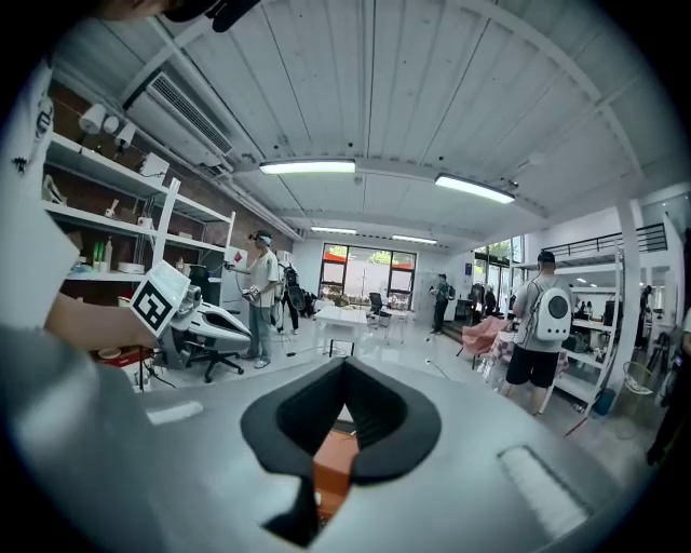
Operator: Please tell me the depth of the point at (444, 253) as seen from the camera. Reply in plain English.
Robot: Roughly 4.52 metres from the viewpoint.
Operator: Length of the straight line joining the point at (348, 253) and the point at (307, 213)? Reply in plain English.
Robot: It's about 1.55 metres.
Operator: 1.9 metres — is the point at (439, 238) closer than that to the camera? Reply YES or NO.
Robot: NO
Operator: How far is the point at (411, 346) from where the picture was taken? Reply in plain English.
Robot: 3.18 metres, roughly.
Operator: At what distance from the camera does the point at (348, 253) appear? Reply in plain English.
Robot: Somewhere near 4.54 metres.
